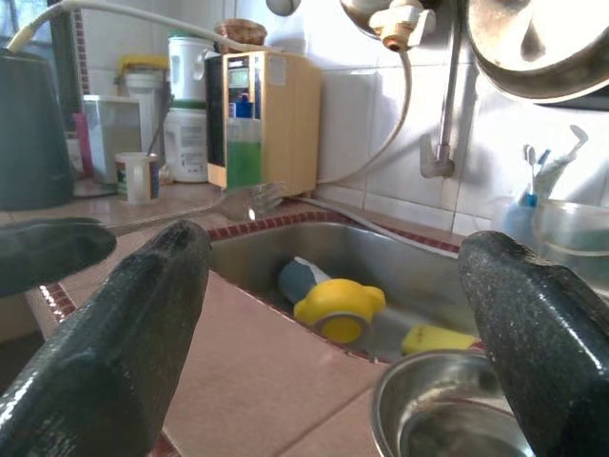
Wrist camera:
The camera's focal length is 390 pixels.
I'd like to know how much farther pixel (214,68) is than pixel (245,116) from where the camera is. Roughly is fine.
155 millimeters
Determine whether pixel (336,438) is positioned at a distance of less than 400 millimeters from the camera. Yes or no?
yes
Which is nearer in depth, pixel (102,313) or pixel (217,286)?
pixel (102,313)
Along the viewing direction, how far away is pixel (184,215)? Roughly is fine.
678 millimeters
